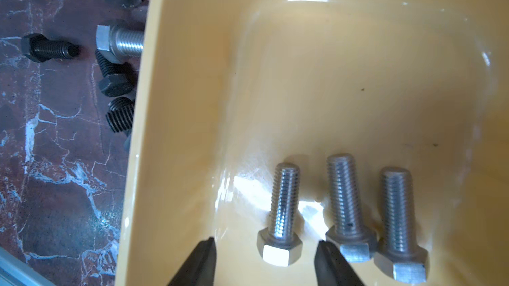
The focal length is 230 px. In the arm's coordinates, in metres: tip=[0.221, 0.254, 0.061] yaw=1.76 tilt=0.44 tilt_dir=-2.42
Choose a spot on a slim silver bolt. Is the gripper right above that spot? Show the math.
Slim silver bolt: at (279, 243)
Going straight down, the gripper lands at: (279, 209)
Gap right in the image ≈ 0.001 m
Gap up in the image ≈ -0.017 m
Image right, in the arm's axes = (cos(yaw), sin(yaw)) = (cos(1.76), sin(1.76)) = (-0.188, 0.982)
Image up, in the arm's axes = (-sin(yaw), cos(yaw)) = (-0.982, -0.188)
Move = gap right · image right + gap up · image up = 0.001 · (-0.188, 0.982) + (-0.017) · (-0.982, -0.188) = (0.017, 0.004) m
New position = tip + move = (0.221, 0.254) + (0.017, 0.004) = (0.238, 0.258) m
Distance to move = √(0.017² + 0.004²) = 0.017 m
Lined up (within 0.02 m)? 0.017 < 0.02, so yes
